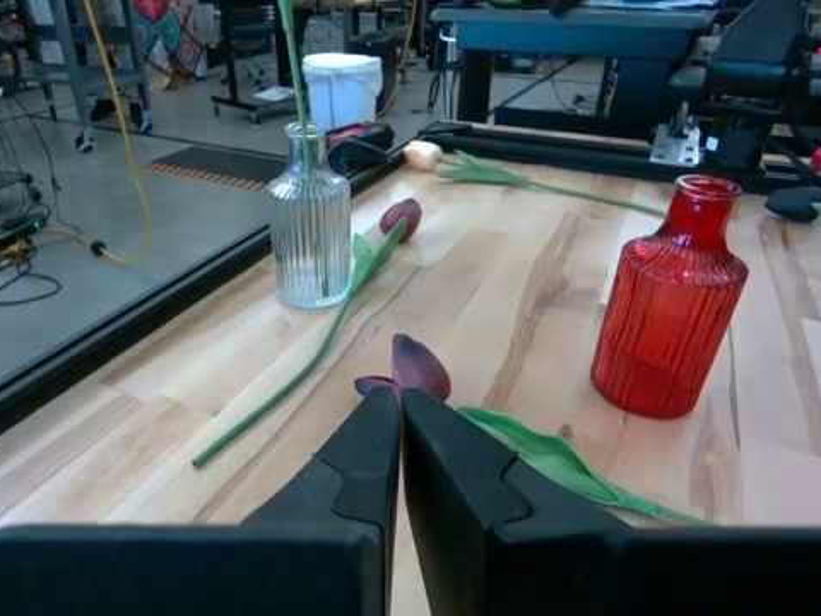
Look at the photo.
the red vase located at x=679, y=276 lateral offset from jaws (millimetres):
right: 155
the maroon tulip located at x=406, y=211 side relative to gripper (left/right):
right
